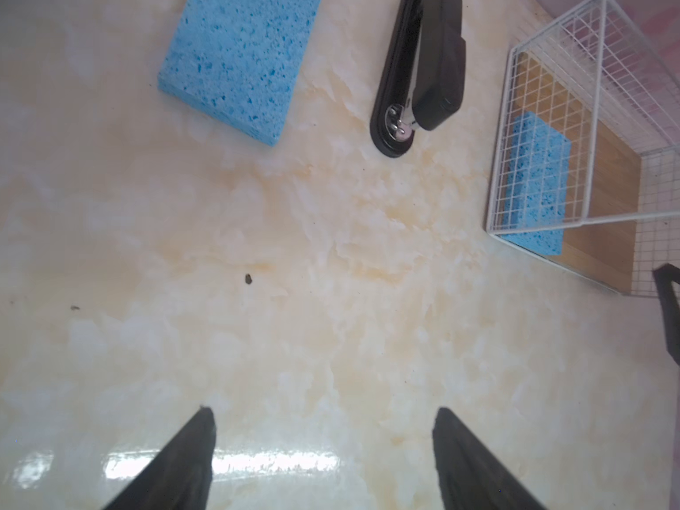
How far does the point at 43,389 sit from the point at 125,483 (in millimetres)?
67

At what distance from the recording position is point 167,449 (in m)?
0.073

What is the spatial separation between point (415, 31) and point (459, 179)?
12.8 cm

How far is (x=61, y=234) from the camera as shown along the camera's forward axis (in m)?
0.150

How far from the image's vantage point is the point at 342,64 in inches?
9.34

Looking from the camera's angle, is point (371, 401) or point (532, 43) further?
point (532, 43)

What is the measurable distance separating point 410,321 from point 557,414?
25.6cm

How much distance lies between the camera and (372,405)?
24.4 cm

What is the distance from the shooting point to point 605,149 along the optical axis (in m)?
0.412

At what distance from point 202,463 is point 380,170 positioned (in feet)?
0.727

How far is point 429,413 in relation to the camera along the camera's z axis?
0.896 feet

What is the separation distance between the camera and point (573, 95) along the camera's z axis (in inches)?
15.38

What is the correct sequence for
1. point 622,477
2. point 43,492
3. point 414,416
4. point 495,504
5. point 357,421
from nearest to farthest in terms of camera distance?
point 495,504 → point 43,492 → point 357,421 → point 414,416 → point 622,477

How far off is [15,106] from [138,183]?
63mm

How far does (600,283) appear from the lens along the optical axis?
0.406 meters

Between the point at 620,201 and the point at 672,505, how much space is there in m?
0.527

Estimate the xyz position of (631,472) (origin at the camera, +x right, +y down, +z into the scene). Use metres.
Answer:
(0.421, 0.294, 0.457)

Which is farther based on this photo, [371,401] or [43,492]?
[371,401]

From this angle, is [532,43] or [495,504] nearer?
[495,504]

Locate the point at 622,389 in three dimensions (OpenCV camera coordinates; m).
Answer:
(0.402, 0.180, 0.449)

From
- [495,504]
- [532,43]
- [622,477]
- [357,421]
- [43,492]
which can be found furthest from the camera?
[622,477]

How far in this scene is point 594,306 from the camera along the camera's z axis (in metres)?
0.417

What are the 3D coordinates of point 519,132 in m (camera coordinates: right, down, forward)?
(0.180, -0.115, 0.311)
